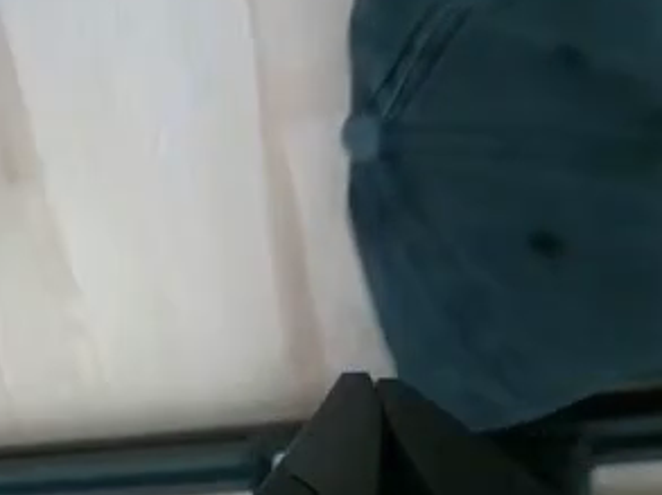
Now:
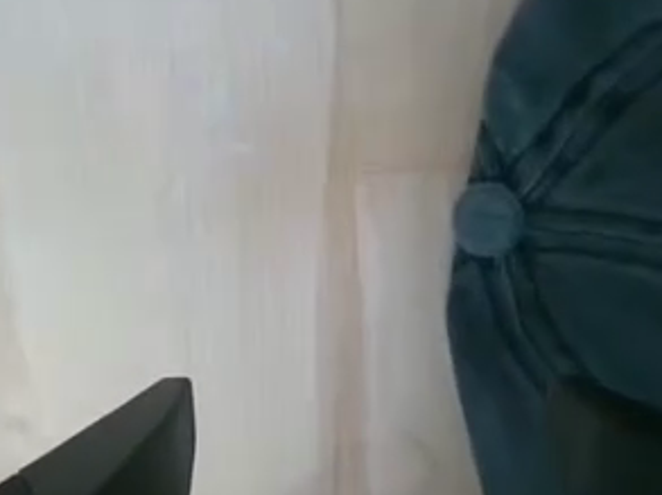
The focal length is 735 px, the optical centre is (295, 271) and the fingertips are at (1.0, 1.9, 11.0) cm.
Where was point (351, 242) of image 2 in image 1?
[284, 171]
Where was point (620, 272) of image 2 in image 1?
[454, 163]
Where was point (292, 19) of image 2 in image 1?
[223, 21]
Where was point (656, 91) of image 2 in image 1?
[456, 40]
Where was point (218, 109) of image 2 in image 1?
[183, 87]
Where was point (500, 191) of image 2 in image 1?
[368, 117]
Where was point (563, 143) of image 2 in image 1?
[403, 81]
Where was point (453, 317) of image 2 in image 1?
[352, 212]
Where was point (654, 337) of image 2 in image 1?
[481, 204]
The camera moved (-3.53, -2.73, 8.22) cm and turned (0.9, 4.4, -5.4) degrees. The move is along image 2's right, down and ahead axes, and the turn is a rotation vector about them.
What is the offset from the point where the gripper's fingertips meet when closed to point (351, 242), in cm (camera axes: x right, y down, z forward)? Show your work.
Match in image 1: (284, 171)
Lens distortion: small
With the camera's turn undone = (284, 171) rotated by (-0.9, -4.4, 5.4) degrees = (236, 179)
Shift in x = 236 - 351 = -115 px
Pixels from centre = 236 - 295 = -59 px
Depth = (focal length * move right - pixels from centre * move ahead) / shift = (735 * (-3.53) - (-59) * 8.22) / (-115) = (-2594.55 - (-484.98)) / (-115) = -2109.57 / (-115) = 18.3 cm
Right of the camera = (x - centre x) * depth / focal length = (351 - 295) * 18.3 / 735 = 1.4 cm
Down from the camera = (y - centre y) * depth / focal length = (242 - 271) * 18.3 / 735 = -0.7 cm
From the fingertips = (right, down, depth) - fingertips = (1.4, -0.7, 18.3) - (1.0, 1.9, 11.0) = (0.4, -2.6, 7.3) cm
Is that point where the fingertips would close? no
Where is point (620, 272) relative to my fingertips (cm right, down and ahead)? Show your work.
Match in image 1: (454, 163)
Lens distortion: small
With the camera's turn undone = (454, 163) rotated by (-0.9, -4.4, 5.4) degrees = (404, 189)
Shift in x = 404 - 620 = -216 px
Pixels from centre = 404 - 295 = 109 px
Depth = (focal length * move right - pixels from centre * move ahead) / shift = (735 * (-3.53) - 109 * 8.22) / (-216) = (-2594.55 - 895.98) / (-216) = -3490.53 / (-216) = 16.2 cm
Right of the camera = (x - centre x) * depth / focal length = (620 - 295) * 16.2 / 735 = 7.2 cm
Down from the camera = (y - centre y) * depth / focal length = (272 - 271) * 16.2 / 735 = 0.0 cm
From the fingertips = (right, down, depth) - fingertips = (7.2, 0.0, 16.2) - (1.0, 1.9, 11.0) = (6.2, -1.9, 5.2) cm
Is that point where the fingertips would close? no
